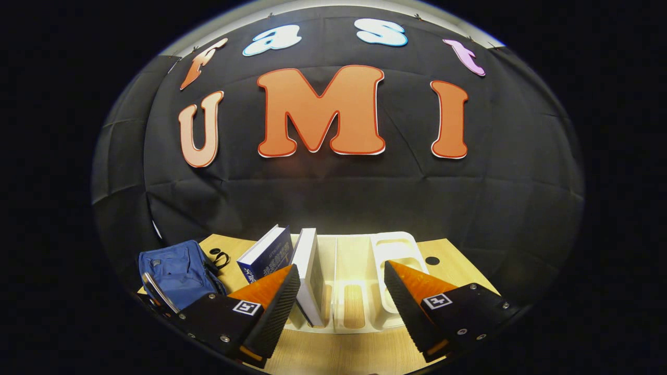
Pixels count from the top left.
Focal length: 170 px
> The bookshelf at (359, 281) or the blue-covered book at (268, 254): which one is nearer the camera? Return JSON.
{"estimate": "blue-covered book"}
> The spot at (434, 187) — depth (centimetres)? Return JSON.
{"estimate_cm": 49.4}
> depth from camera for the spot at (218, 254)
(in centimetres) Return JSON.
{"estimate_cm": 47.9}
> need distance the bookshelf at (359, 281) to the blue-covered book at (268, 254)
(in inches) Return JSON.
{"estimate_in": 11.5}
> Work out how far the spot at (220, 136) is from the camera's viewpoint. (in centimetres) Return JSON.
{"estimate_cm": 43.3}
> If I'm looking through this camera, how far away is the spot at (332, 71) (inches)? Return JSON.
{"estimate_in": 14.4}
